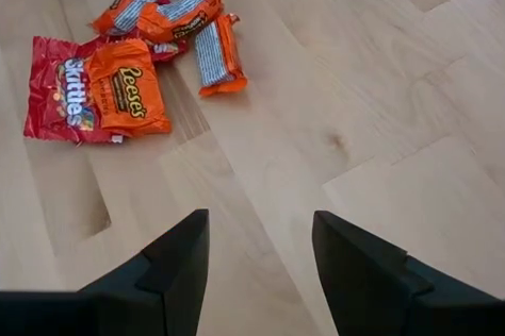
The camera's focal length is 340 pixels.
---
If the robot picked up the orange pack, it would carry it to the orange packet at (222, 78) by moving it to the right in the frame.
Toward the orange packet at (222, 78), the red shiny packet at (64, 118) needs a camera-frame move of 4.7 in right, 1.1 in up and 0.2 in back.
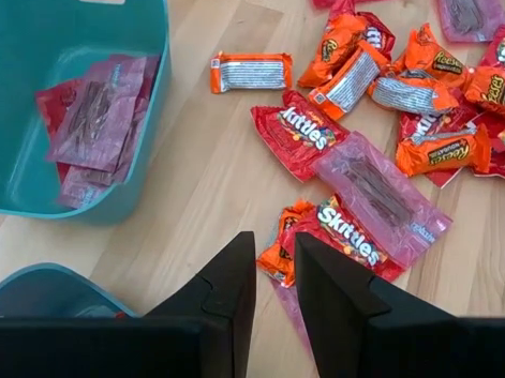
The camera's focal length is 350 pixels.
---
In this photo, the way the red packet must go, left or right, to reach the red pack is left.
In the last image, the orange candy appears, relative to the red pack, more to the right.
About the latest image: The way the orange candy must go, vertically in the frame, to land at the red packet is down.
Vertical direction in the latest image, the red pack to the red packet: down.
